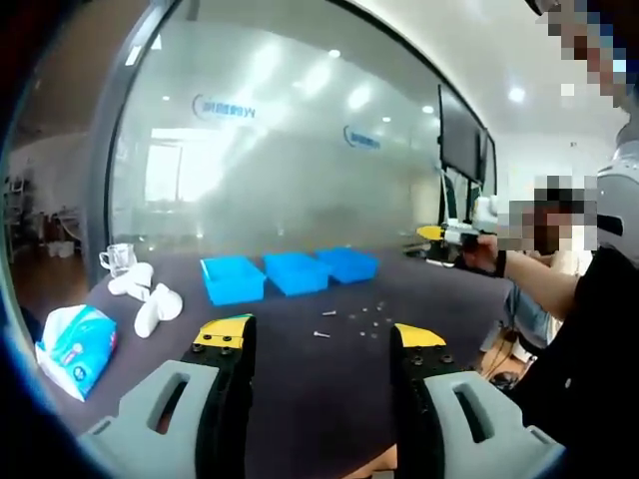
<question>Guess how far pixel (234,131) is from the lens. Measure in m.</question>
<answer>about 0.624 m</answer>
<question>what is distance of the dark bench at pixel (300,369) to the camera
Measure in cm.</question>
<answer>about 22.1 cm</answer>
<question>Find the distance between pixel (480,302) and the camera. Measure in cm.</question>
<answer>about 39.4 cm</answer>
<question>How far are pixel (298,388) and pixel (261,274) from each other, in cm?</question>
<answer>about 26.3 cm</answer>
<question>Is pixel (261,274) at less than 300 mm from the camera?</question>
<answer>nope</answer>
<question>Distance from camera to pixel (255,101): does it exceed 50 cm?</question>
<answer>yep</answer>
